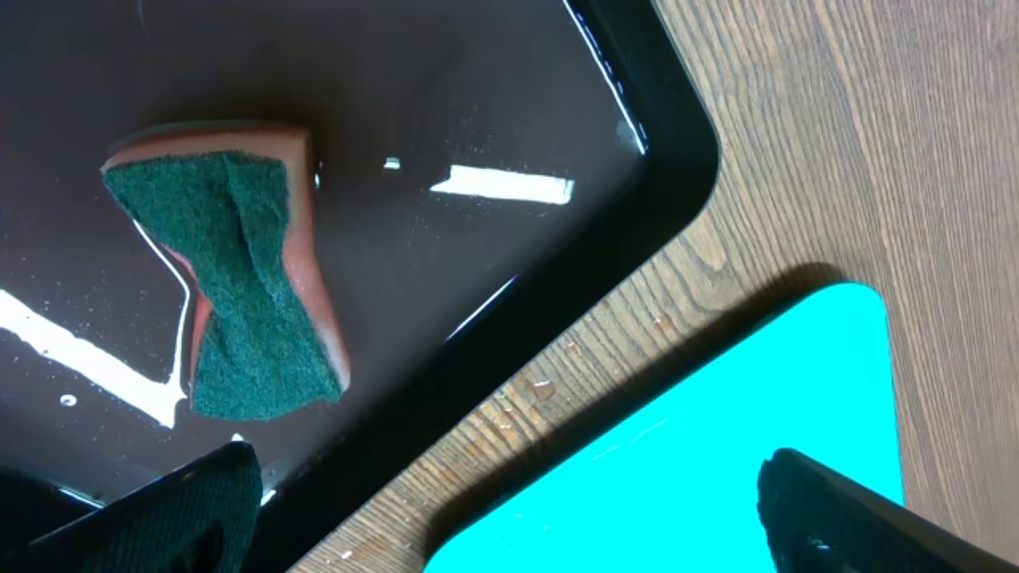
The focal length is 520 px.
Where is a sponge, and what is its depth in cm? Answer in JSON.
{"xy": [210, 188], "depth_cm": 14.1}
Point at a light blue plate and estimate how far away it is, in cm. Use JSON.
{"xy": [642, 506], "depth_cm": 31.3}
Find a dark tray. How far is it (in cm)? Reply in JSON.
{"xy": [115, 66], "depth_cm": 14.6}
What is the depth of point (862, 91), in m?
0.24
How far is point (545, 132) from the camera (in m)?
0.20
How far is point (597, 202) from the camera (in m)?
0.21
